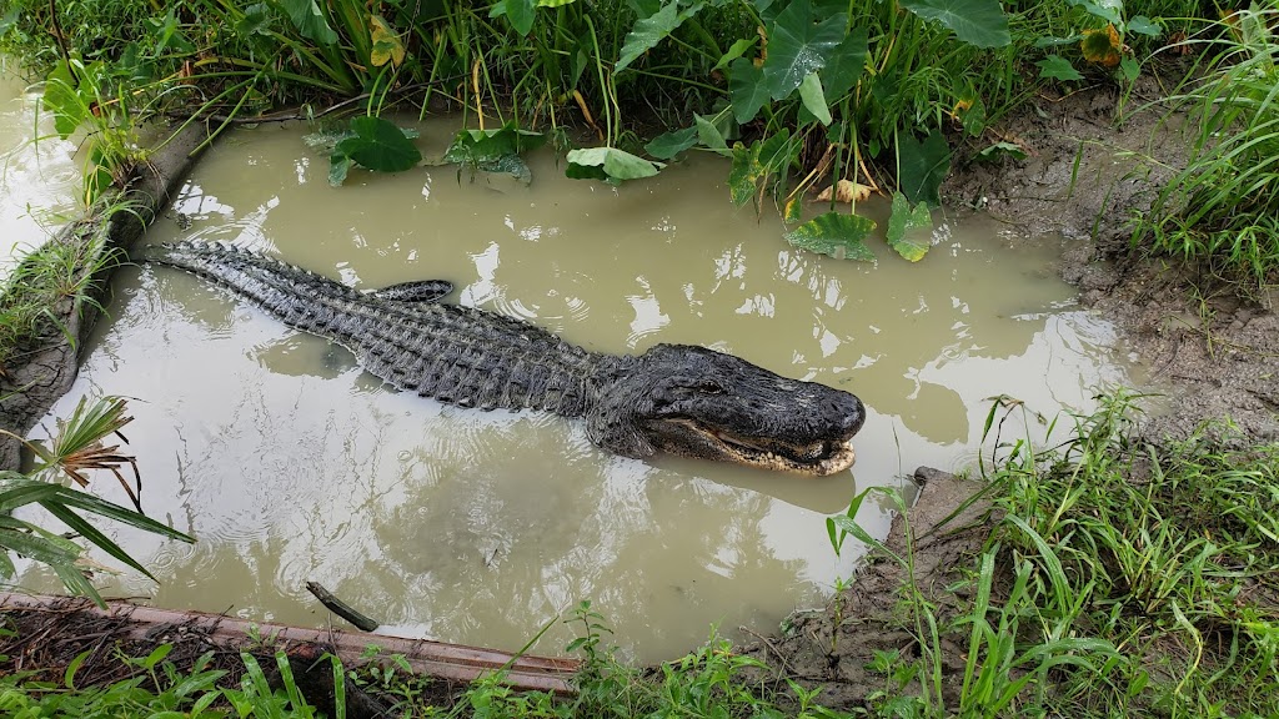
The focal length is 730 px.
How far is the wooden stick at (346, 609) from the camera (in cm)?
259.5
